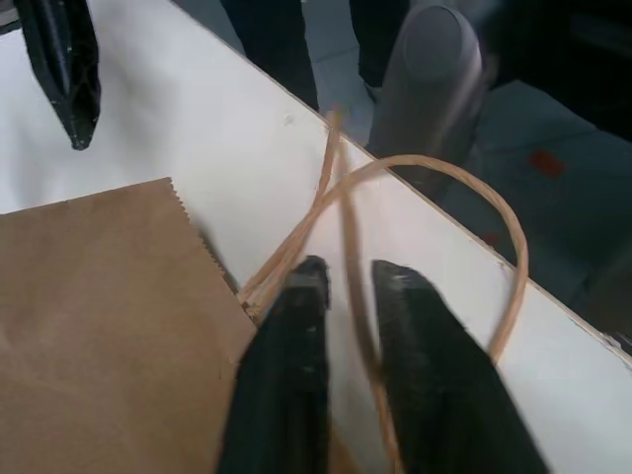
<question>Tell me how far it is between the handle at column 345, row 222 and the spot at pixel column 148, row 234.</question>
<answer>~7.3 centimetres.</answer>
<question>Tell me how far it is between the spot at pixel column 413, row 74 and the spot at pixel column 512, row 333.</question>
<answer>~26.3 centimetres.</answer>
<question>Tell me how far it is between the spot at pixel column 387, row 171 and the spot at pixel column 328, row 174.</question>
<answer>~2.5 centimetres.</answer>
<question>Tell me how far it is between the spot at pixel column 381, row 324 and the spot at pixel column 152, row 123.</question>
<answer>~19.8 centimetres.</answer>
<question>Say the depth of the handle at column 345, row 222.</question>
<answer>~15.6 centimetres.</answer>
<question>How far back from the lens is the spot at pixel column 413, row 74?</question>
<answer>~32.1 centimetres.</answer>
